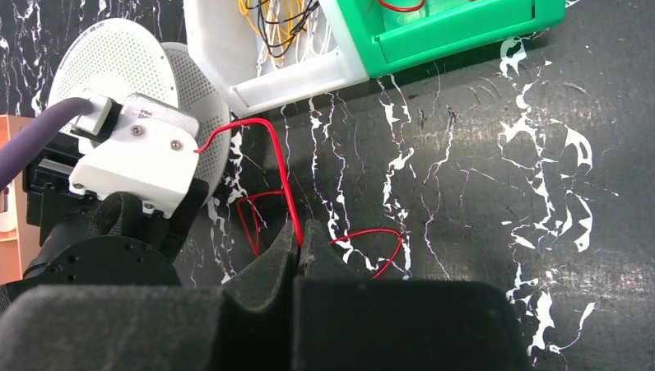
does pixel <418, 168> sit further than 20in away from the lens no
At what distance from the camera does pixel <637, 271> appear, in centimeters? 21.6cm
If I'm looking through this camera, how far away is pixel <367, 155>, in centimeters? 28.8cm
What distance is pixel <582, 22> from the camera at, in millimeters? 227mm
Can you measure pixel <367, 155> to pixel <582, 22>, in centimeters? 16.4cm
